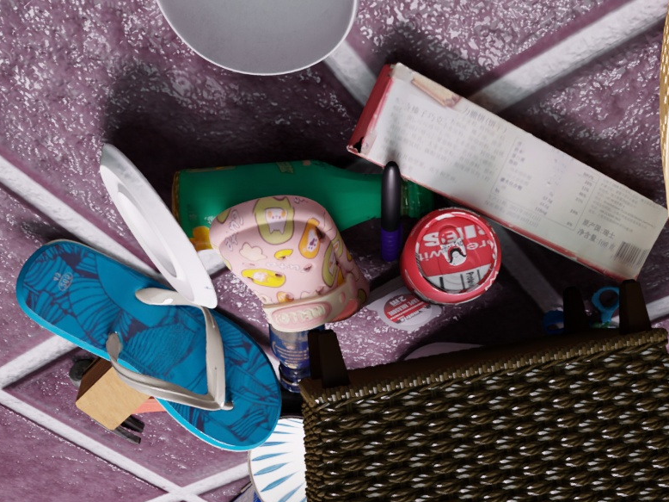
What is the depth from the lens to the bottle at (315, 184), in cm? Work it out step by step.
Edge pixels: (172, 212), (429, 190)
True span across the line of sight ≈ 21.5 cm
Span in the image = √((429 − 172)² + (212 − 190)²) = 258 px
Focal length ≈ 790 px
Depth = focal length × true span / span in the image = 790 × 21.5 / 258 = 65.8 cm
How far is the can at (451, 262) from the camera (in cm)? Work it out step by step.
Edge pixels: (400, 258), (501, 258)
True span across the line of sight ≈ 8.5 cm
Span in the image = 501 − 400 = 101 px
Depth = focal length × true span / span in the image = 790 × 8.5 / 101 = 66.5 cm
